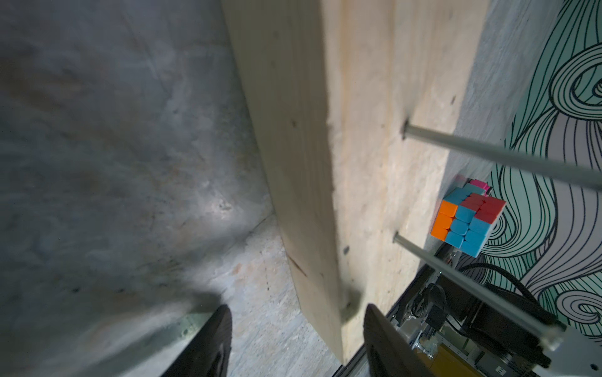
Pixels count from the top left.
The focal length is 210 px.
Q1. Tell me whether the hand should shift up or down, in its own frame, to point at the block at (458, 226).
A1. It's down in the gripper's frame.

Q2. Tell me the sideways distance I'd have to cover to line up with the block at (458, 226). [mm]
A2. 207 millimeters to the right, approximately.

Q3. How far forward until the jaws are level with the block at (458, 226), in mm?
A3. The block at (458, 226) is 159 millimeters ahead.

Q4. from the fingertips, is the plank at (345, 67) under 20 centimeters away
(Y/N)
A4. Y

